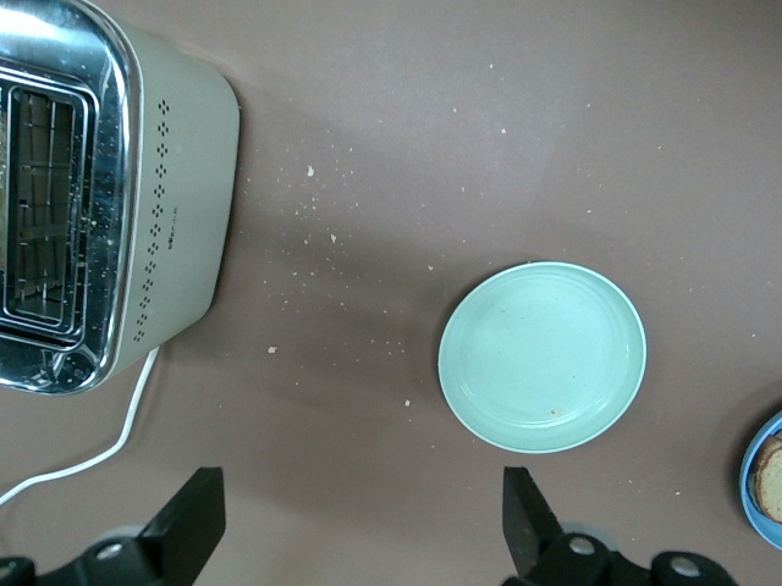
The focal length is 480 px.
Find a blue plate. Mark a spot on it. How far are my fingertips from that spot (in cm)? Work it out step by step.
Where the fingertips would meet: pixel (365, 477), depth ≈ 16.4 cm
Blue plate: pixel (544, 344), depth ≈ 47.0 cm
Ahead = object depth - fingertip depth = 47.0 - 16.4 = 30.6 cm
Right of the fingertips ≈ 15.9 cm
Down from the fingertips ≈ -1.6 cm
Distance = √(ahead² + right² + down²) = √(30.6² + 15.9² + (-1.6)²) = 34.5 cm
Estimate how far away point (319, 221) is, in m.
0.455
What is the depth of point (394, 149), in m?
0.436
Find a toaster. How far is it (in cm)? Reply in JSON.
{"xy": [120, 125], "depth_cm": 26.6}
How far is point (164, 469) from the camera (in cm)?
53.6
